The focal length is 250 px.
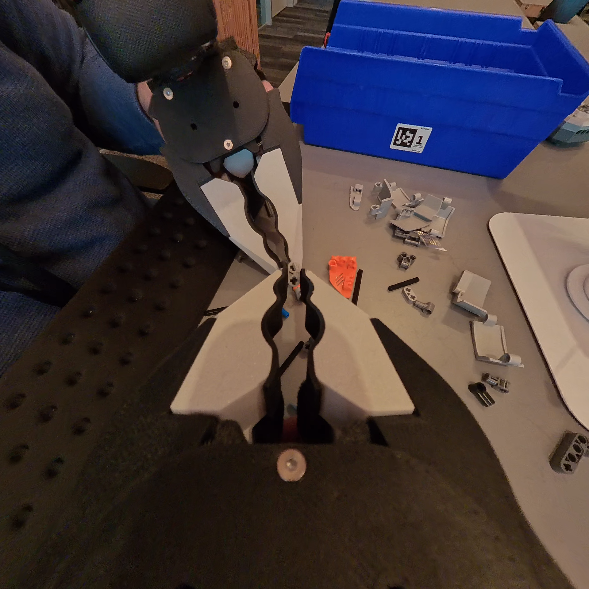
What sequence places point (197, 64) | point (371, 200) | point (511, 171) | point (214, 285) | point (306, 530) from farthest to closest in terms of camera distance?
1. point (511, 171)
2. point (371, 200)
3. point (214, 285)
4. point (197, 64)
5. point (306, 530)

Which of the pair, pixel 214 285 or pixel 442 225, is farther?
pixel 442 225

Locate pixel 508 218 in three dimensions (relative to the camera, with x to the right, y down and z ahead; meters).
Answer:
(0.237, -0.084, 0.274)

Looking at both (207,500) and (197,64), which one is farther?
(197,64)

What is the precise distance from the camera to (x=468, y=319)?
0.21 m

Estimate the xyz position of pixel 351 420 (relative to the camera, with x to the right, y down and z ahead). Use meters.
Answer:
(0.015, 0.034, 0.067)

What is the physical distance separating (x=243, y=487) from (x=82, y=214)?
10.66 inches

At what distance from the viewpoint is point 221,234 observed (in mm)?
236

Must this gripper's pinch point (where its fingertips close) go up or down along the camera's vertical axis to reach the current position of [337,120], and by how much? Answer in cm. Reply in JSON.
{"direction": "up", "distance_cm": 20.3}

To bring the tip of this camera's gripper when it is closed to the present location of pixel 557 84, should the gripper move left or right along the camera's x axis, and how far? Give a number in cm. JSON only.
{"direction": "right", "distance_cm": 24.1}

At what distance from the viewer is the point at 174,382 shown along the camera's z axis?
7.0cm

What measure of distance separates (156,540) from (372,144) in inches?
15.29

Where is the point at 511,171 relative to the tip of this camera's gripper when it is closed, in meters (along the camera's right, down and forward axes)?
(0.285, -0.146, 0.172)

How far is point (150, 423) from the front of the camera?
0.06 meters

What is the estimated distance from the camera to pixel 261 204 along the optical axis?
278mm

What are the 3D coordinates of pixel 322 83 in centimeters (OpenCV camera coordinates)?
(3.2, -23.8, 27.9)

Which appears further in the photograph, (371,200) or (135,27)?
(371,200)

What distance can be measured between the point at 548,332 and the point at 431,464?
9.28 inches

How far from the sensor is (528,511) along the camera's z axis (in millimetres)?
148

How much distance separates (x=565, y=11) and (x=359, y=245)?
1.34m

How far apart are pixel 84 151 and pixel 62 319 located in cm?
17.6

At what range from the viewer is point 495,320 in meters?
0.20

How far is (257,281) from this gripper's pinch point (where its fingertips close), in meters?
0.09

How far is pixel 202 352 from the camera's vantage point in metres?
0.08

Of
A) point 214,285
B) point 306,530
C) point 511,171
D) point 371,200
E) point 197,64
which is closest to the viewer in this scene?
point 306,530

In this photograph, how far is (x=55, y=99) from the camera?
8.17 inches

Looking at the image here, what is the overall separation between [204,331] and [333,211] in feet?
0.77
